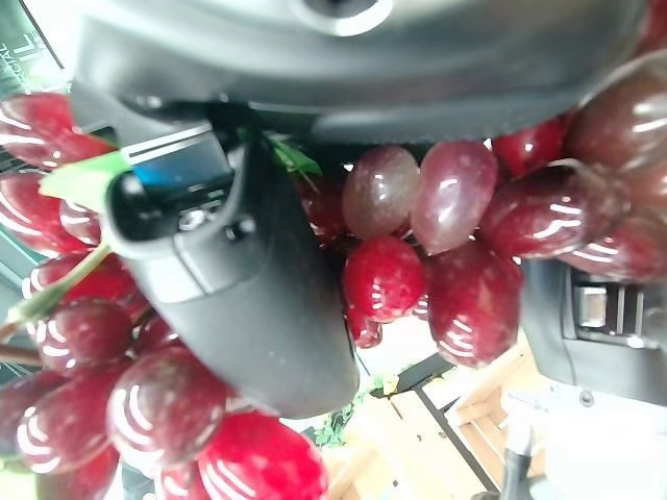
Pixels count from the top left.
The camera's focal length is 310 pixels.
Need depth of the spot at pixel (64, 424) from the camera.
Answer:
6.8 centimeters
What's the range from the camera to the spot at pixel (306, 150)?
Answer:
8.0 centimeters
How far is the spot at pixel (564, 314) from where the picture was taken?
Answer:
12.6 centimeters
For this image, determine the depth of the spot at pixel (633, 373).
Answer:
11.4 centimeters
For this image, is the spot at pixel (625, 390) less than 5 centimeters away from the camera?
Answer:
nope
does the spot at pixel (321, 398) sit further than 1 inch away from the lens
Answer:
yep
